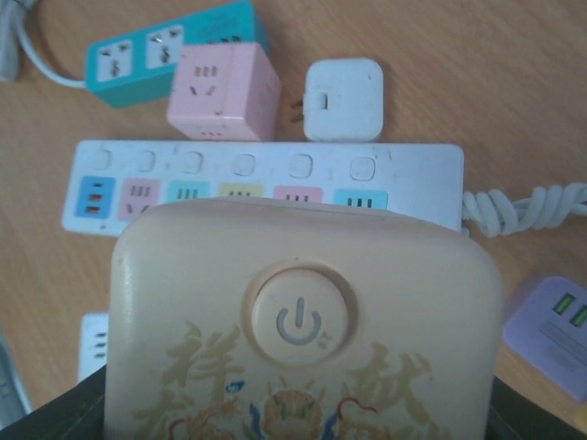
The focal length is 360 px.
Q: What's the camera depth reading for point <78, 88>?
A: 353 millimeters
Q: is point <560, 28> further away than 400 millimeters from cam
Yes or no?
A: no
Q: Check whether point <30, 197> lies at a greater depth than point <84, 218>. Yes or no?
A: yes
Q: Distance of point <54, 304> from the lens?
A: 316 millimeters
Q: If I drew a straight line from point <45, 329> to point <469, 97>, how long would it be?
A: 392 millimeters
